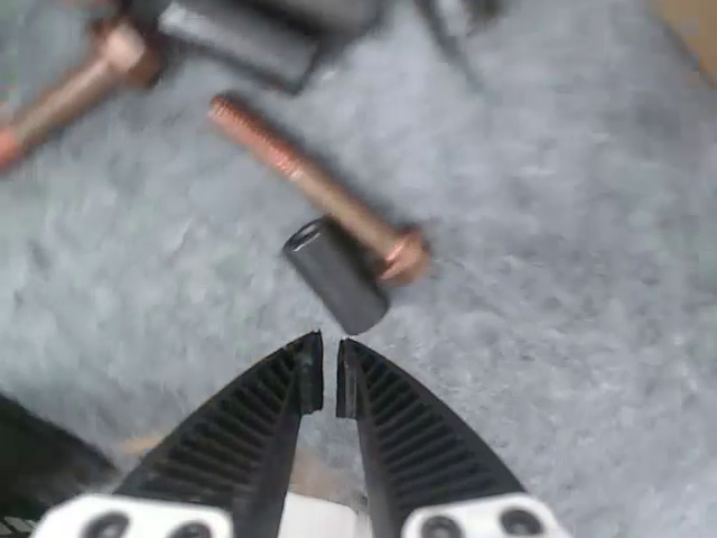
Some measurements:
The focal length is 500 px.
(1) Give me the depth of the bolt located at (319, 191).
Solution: 5.7 inches
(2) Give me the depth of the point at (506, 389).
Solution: 7.0 inches
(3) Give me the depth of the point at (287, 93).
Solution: 5.1 inches
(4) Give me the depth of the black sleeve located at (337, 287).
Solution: 5.8 inches
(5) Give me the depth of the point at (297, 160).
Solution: 5.6 inches
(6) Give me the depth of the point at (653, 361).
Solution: 6.8 inches
